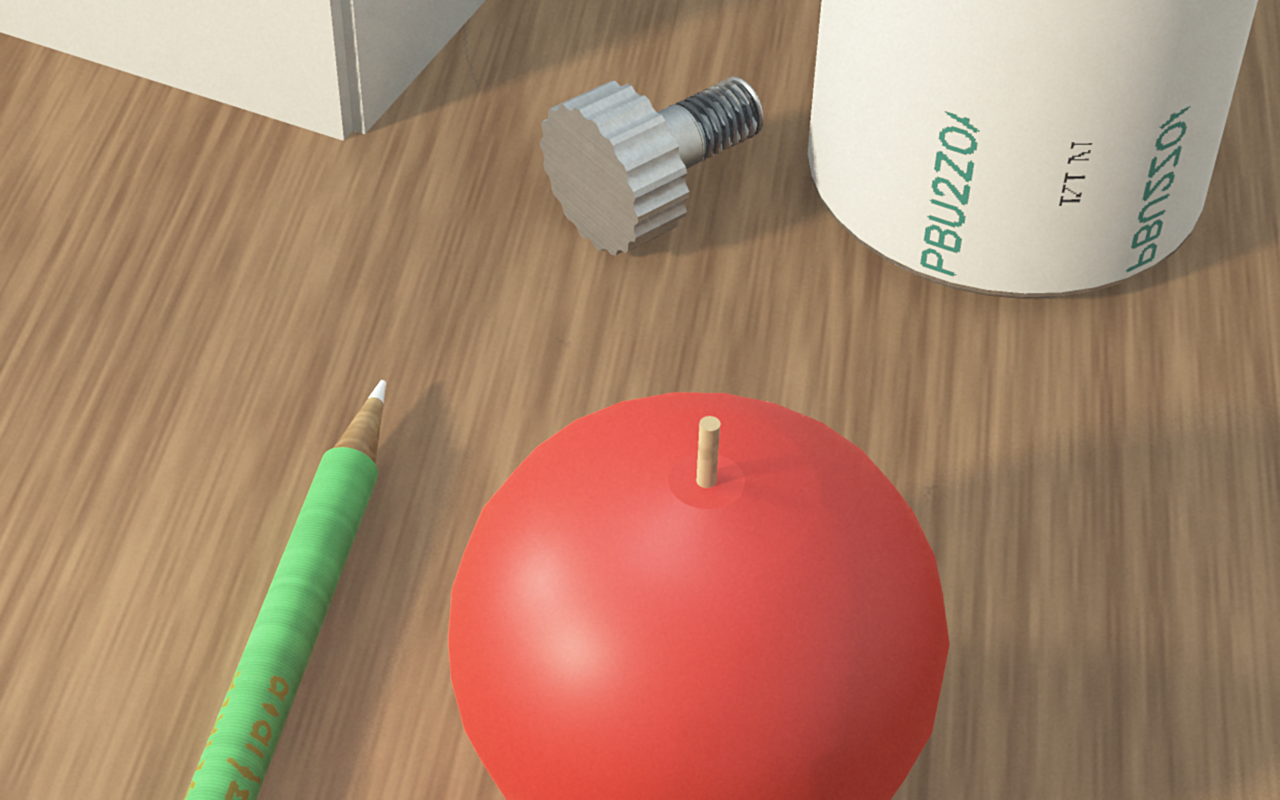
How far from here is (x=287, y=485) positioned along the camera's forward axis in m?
0.349

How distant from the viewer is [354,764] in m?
0.310

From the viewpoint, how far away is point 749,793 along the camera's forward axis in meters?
0.261

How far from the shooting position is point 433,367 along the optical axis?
369 millimetres

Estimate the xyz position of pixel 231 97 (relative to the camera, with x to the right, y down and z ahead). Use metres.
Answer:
(-0.079, -0.059, 0.418)

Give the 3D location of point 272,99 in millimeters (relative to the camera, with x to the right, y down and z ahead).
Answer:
(-71, -58, 413)

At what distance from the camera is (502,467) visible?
0.352 metres

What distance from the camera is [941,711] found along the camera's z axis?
319 mm

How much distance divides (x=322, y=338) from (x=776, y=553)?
13.6 centimetres

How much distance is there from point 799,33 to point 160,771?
0.686 ft

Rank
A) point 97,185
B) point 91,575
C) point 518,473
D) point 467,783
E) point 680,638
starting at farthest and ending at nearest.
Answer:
point 97,185, point 91,575, point 467,783, point 518,473, point 680,638

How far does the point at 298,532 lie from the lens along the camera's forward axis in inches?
13.00

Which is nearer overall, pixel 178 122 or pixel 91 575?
pixel 91 575

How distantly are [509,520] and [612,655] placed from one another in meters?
0.026

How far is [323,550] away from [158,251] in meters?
0.088

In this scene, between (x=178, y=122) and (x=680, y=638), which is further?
(x=178, y=122)

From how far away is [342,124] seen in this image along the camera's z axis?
1.343 ft
